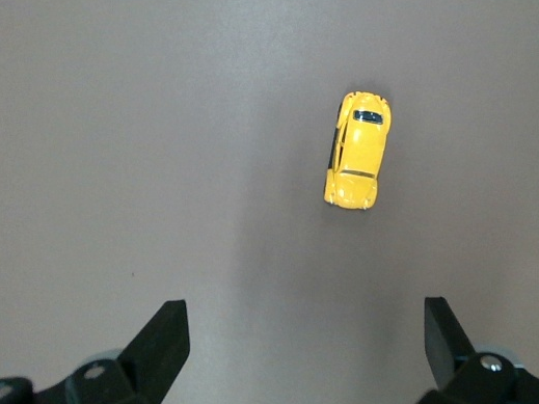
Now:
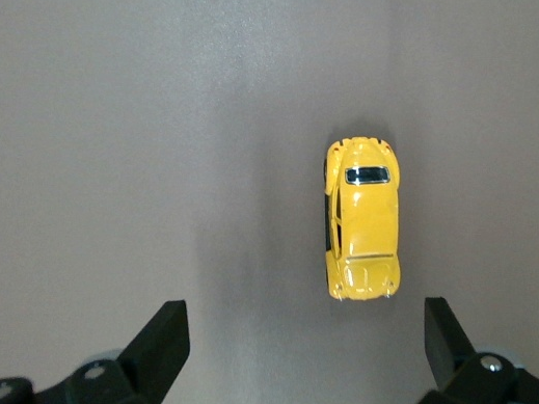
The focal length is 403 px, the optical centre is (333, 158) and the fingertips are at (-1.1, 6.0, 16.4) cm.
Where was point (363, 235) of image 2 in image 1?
[356, 156]
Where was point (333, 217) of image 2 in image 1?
[339, 142]
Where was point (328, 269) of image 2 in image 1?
[327, 181]
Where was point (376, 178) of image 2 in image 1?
[374, 119]
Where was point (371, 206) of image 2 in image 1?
[366, 137]
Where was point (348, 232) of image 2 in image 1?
[347, 151]
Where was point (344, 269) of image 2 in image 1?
[338, 181]
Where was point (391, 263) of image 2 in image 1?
[371, 182]
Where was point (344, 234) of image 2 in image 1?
[344, 153]
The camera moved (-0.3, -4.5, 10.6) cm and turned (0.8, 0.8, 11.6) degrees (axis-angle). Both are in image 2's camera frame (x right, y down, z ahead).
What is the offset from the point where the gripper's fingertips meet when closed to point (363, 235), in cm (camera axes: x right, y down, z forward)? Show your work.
In image 1: (356, 156)
Lens distortion: small
Corrected for the turn = (356, 156) rotated by (-0.8, -0.8, -11.6) degrees = (350, 158)
Parallax in y = 158 - 235 = -77 px
Pixels from centre = 158 - 158 = 0 px
Depth = (focal length * move down - pixels from centre * move ahead) / parallax = (403 * (-4.5) - 0 * 10.6) / (-77) = (-1813.5 - 0) / (-77) = -1813.5 / (-77) = 23.6 cm
Right of the camera = (x - centre x) * depth / focal length = (363 - 333) * 23.6 / 403 = 1.8 cm
Down from the camera = (y - centre y) * depth / focal length = (235 - 158) * 23.6 / 403 = 4.5 cm
From the fingertips = (right, down, depth) - fingertips = (1.8, 4.5, 23.6) - (-1.1, 6.0, 16.4) = (2.9, -1.5, 7.2) cm
Would closing now pinch that exact spot? no
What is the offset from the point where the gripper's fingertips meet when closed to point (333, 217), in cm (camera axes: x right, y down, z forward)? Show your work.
In image 1: (339, 142)
Lens distortion: small
Corrected for the turn = (339, 142) rotated by (-0.8, -0.8, -11.6) degrees = (331, 147)
Parallax in y = 147 - 217 = -70 px
Pixels from centre = 147 - 158 = -11 px
Depth = (focal length * move down - pixels from centre * move ahead) / parallax = (403 * (-4.5) - (-11) * 10.6) / (-70) = (-1813.5 - (-116.6)) / (-70) = -1696.9 / (-70) = 24.2 cm
Right of the camera = (x - centre x) * depth / focal length = (333 - 333) * 24.2 / 403 = 0.0 cm
Down from the camera = (y - centre y) * depth / focal length = (217 - 158) * 24.2 / 403 = 3.5 cm
From the fingertips = (right, down, depth) - fingertips = (0.0, 3.5, 24.2) - (-1.1, 6.0, 16.4) = (1.1, -2.5, 7.8) cm
Would closing now pinch that exact spot? no
